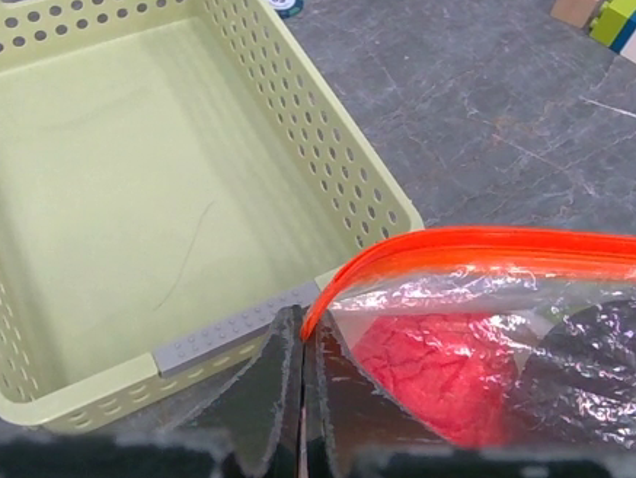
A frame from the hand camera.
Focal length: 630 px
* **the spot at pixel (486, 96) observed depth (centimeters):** 47.8
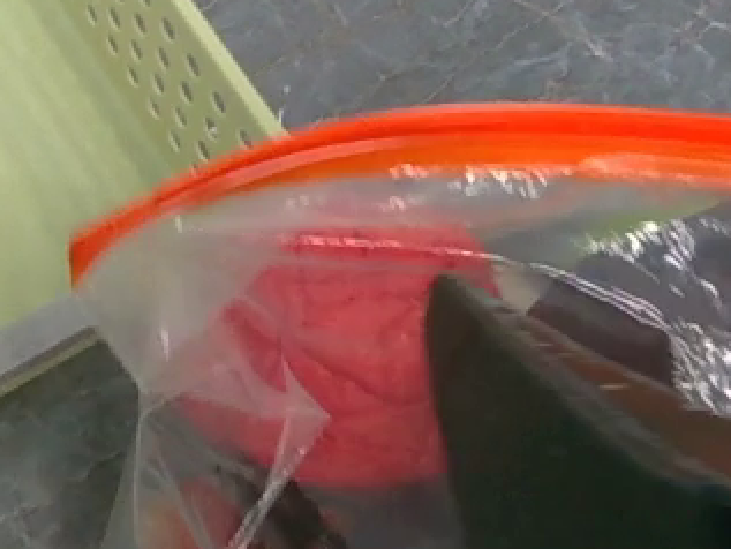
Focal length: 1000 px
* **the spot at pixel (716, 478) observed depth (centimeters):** 8.6
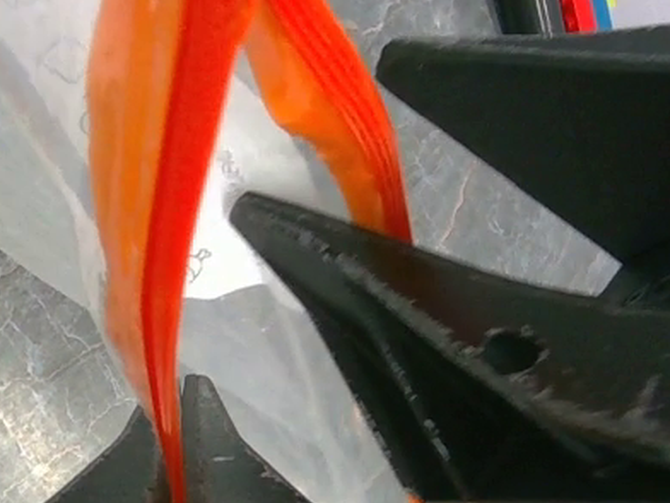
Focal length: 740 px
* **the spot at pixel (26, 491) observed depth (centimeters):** 29.1
